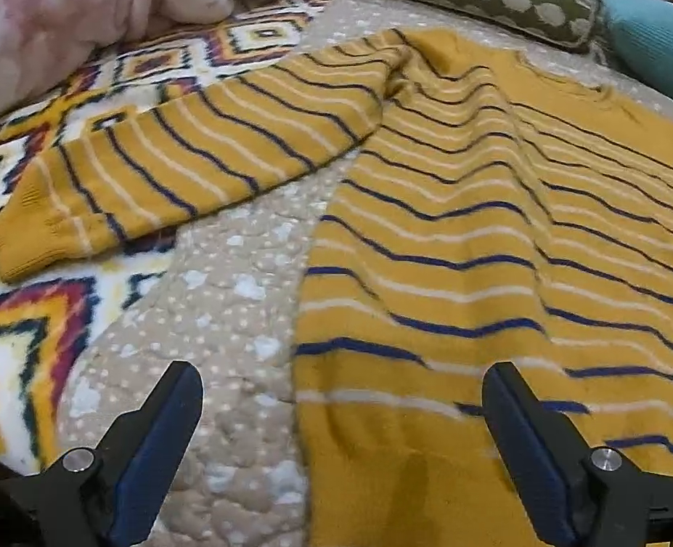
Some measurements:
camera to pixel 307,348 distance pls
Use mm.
188
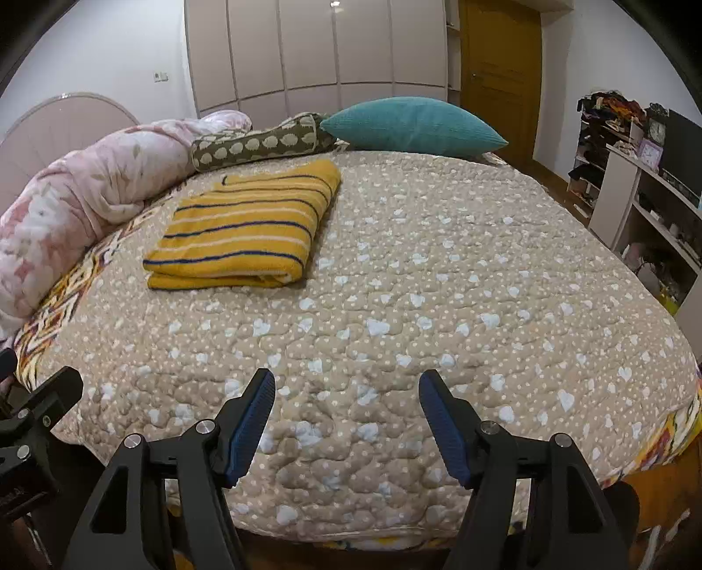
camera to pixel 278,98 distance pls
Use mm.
1683
